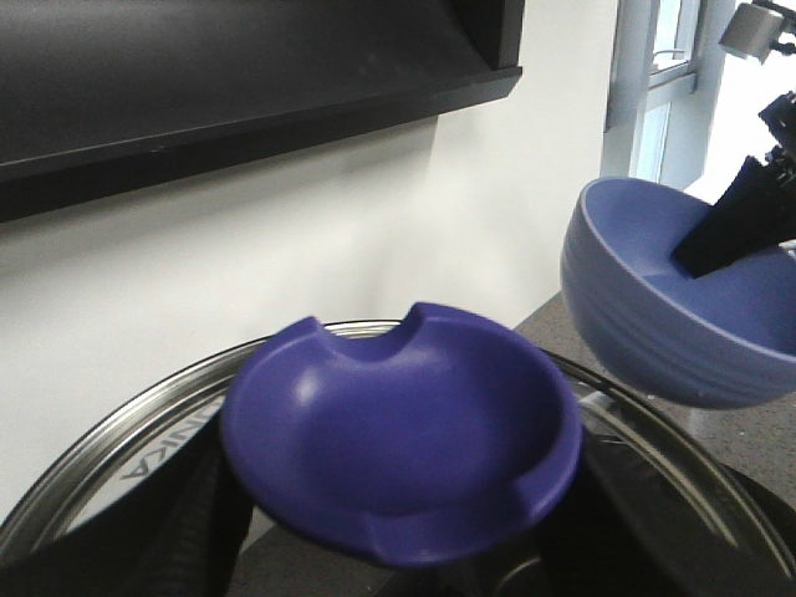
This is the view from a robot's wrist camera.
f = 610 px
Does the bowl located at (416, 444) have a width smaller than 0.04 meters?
No
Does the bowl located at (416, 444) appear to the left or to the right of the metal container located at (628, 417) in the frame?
Left
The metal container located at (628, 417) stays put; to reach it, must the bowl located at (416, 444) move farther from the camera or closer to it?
Farther
